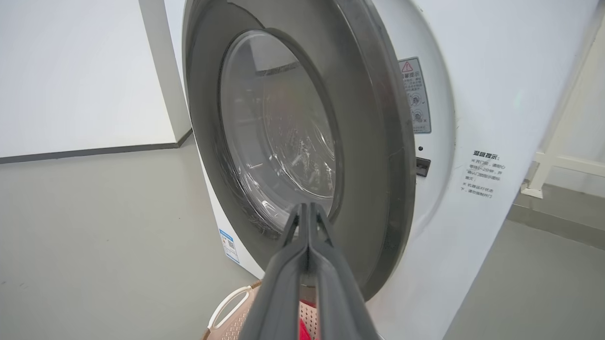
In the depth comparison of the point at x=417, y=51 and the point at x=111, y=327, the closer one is the point at x=417, y=51.
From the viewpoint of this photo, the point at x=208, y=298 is 63.0 cm away.
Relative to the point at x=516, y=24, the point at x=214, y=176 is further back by 32.3 cm.
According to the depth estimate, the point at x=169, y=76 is 142.2 cm from the camera.
